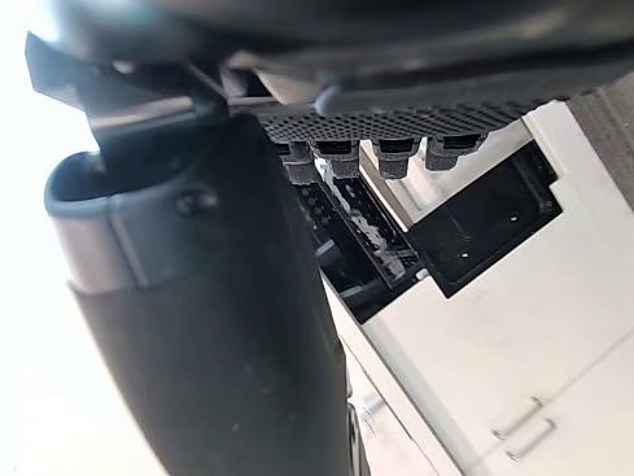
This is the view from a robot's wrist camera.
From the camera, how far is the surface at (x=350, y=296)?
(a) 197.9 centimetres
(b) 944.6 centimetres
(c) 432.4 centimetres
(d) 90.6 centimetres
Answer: (d) 90.6 centimetres
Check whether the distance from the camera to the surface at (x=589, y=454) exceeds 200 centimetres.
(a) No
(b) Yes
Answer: (a) No
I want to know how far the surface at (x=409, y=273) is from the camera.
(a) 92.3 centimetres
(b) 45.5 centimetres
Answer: (a) 92.3 centimetres
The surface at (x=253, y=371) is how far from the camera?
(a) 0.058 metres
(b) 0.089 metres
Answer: (a) 0.058 metres
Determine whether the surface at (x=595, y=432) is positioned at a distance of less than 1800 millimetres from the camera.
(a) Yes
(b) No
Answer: (a) Yes
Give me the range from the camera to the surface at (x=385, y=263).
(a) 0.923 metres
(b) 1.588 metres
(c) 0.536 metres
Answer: (a) 0.923 metres
